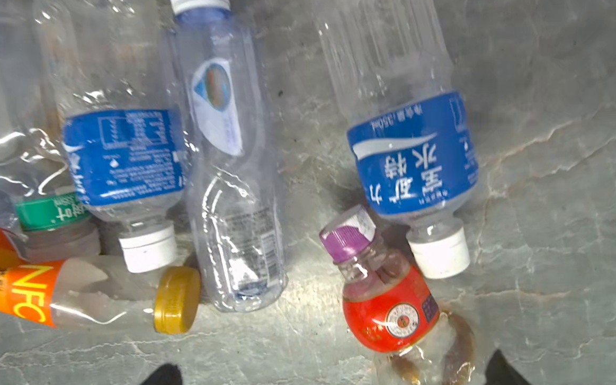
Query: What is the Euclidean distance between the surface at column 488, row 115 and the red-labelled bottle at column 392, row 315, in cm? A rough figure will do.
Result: 13
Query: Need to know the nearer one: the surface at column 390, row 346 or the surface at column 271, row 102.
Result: surface at column 390, row 346
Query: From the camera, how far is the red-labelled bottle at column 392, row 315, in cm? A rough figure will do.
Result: 19
